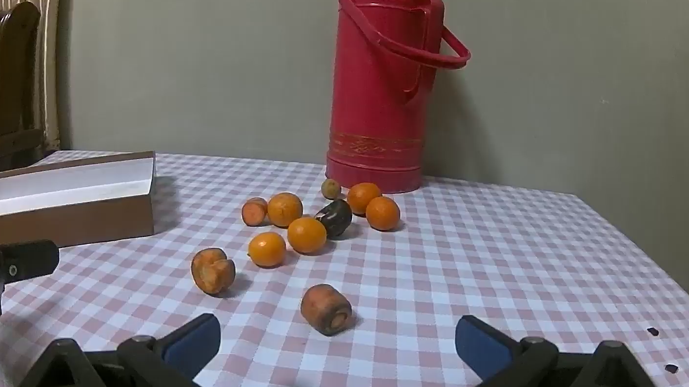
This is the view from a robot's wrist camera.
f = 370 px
I need the width of the smooth orange fruit near (305, 232).
Answer:
3.6 centimeters.
Is it the tall red thermos flask or the brown box that's closer to the camera?
Answer:
The brown box.
